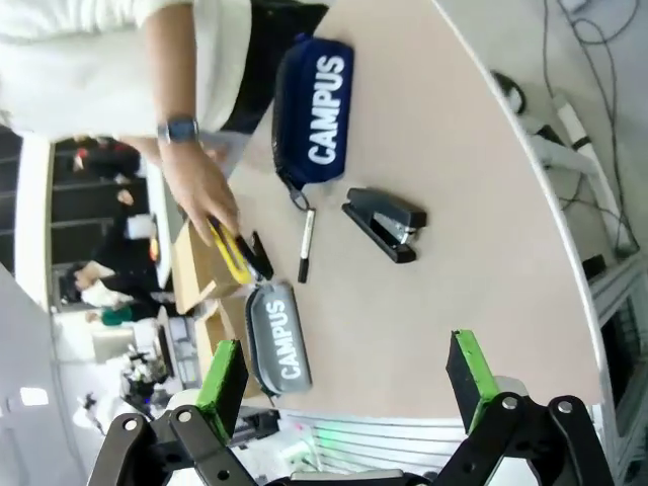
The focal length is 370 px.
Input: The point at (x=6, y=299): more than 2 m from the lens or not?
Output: yep
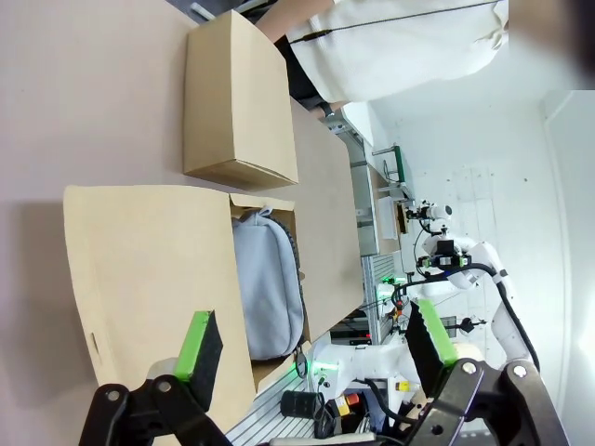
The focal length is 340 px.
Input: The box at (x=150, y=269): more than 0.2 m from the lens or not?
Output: yep
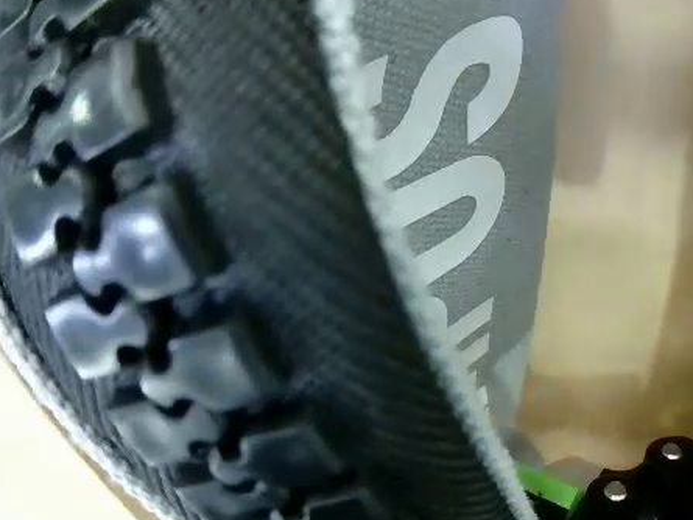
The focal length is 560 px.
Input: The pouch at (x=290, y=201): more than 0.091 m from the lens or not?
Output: nope
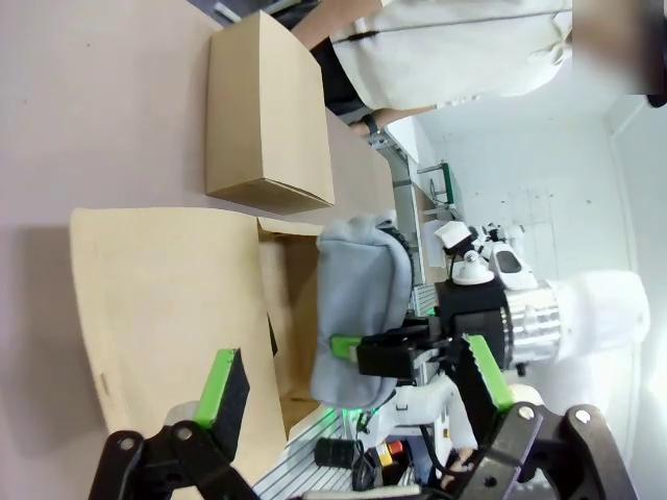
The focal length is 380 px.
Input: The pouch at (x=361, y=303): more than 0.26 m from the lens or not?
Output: yep
